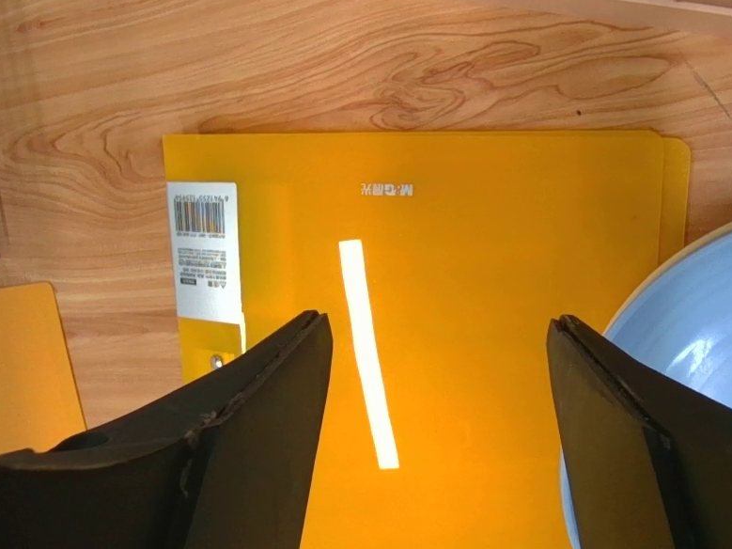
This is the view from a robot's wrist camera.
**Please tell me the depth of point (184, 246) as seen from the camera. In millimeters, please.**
319 millimeters

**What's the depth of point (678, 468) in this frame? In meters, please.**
0.063 meters

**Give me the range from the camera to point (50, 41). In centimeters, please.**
36.1 centimeters

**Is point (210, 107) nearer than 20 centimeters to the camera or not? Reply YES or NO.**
NO

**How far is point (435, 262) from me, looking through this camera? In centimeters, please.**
27.5 centimeters

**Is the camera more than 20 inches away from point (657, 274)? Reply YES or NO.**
NO

